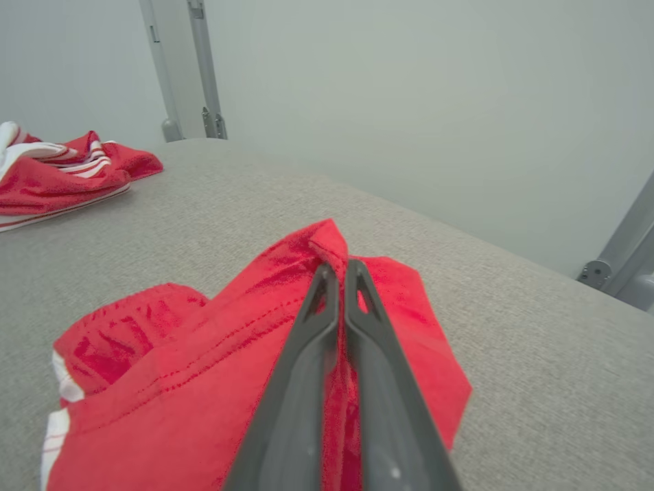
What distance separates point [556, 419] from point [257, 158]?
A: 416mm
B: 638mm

A

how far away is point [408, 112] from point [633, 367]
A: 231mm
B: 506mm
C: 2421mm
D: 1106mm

B

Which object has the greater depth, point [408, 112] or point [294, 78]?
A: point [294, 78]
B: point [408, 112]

A

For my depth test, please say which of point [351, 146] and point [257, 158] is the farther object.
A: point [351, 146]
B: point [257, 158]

A

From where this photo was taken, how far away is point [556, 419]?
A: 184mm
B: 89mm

A

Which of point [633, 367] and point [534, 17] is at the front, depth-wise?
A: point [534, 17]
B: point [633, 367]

B

